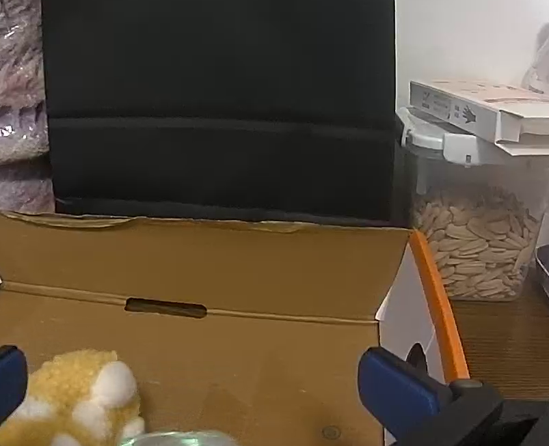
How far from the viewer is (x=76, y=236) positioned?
334 mm

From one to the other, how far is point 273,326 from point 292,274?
3.8 cm

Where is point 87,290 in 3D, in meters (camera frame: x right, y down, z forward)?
(-0.136, 0.050, 0.352)

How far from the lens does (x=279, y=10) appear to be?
0.986 feet

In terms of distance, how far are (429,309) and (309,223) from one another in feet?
0.325

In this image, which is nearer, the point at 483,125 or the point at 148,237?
the point at 483,125

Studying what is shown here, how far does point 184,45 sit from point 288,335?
0.203 meters

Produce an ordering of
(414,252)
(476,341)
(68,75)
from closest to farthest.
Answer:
(414,252) < (476,341) < (68,75)

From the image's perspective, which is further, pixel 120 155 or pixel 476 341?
pixel 120 155

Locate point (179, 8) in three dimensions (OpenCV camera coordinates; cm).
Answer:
(-5.9, -14.3, 31.4)

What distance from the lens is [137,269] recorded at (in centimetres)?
33.8

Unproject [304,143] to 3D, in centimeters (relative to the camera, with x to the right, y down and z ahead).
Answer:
(2.0, -5.2, 33.0)

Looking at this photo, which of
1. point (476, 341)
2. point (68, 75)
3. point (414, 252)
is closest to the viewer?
point (414, 252)

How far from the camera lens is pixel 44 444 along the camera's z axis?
15.9 centimetres

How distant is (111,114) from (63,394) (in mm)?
222

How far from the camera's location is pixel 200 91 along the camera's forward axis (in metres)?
0.333

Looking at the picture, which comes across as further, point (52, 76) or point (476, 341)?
point (52, 76)

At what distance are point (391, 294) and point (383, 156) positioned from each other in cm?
8.7

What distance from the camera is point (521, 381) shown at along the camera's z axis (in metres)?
0.278

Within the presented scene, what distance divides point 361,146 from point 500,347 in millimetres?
163

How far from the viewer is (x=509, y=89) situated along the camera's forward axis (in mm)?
354

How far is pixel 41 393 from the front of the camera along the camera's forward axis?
18.8 cm

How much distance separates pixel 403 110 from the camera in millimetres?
379
